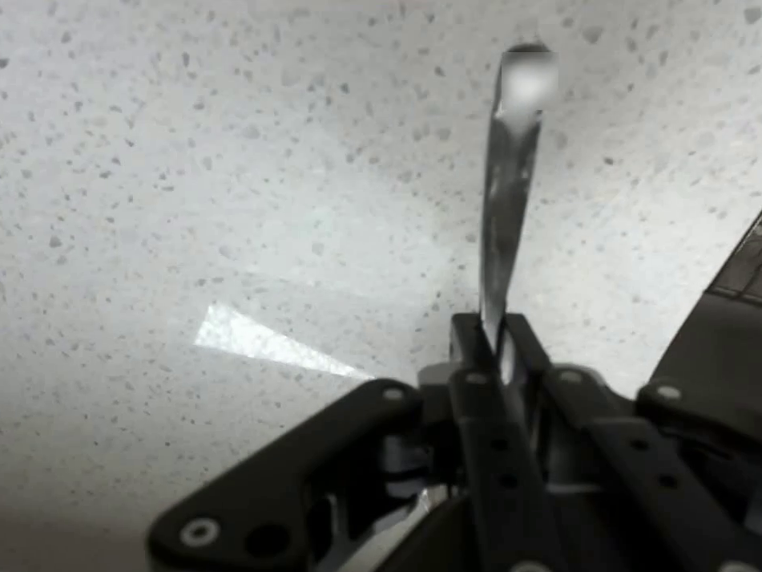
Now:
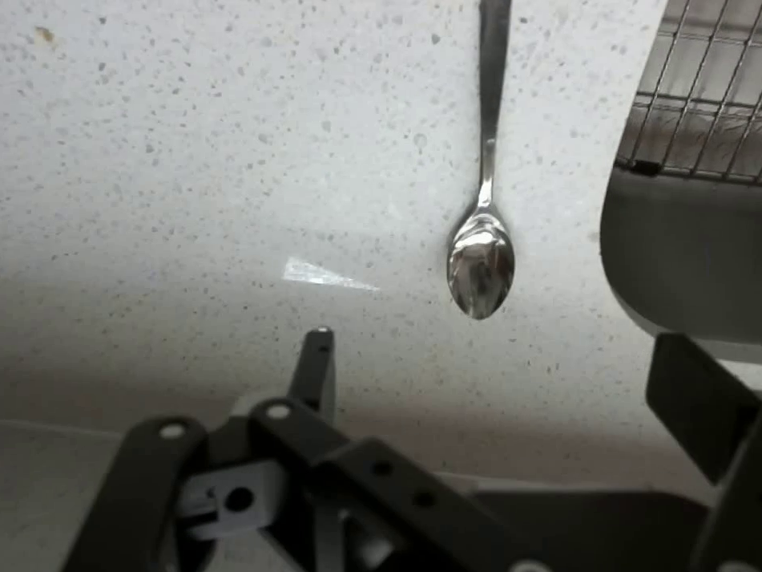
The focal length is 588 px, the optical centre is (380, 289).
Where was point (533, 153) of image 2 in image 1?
[581, 314]
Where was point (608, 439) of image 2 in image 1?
out of view
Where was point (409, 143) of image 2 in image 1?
[425, 282]
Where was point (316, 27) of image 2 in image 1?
[326, 125]
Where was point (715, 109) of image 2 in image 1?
hidden
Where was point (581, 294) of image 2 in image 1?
hidden
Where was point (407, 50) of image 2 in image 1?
[448, 173]
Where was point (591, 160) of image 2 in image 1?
[649, 330]
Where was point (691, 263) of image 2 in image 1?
hidden
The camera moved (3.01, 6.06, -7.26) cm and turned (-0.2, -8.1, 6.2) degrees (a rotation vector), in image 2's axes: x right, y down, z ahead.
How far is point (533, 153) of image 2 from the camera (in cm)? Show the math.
In image 1: (581, 314)
Lens distortion: small
Corrected for the turn = (581, 314) rotated by (0.2, 8.1, -6.2) degrees = (681, 286)
Parallax in x = 681 - 533 = 148 px
Pixels from centre = 681 - 380 = 301 px
Depth = (focal length × move right - pixels from centre × move ahead) / parallax = (588 × 3.01 - 301 × (-7.26)) / 148 = (1769.88 - (-2185.26)) / 148 = 3955.14 / 148 = 26.7 cm
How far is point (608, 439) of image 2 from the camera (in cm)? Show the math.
In image 1: out of view, so can't triangulate
Depth ≈ 37.3 cm
